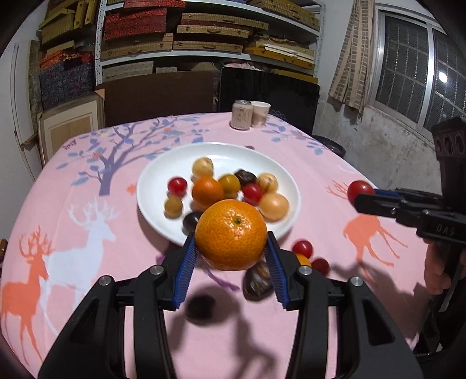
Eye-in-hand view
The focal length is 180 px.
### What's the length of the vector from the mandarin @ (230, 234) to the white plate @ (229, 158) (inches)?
They're about 11.3 inches apart.

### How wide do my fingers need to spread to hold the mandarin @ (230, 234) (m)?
The mandarin @ (230, 234): about 0.043 meters.

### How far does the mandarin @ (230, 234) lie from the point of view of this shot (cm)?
The camera is 9.6 centimeters from the mandarin @ (230, 234).

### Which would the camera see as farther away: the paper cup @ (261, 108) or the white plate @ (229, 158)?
Farther: the paper cup

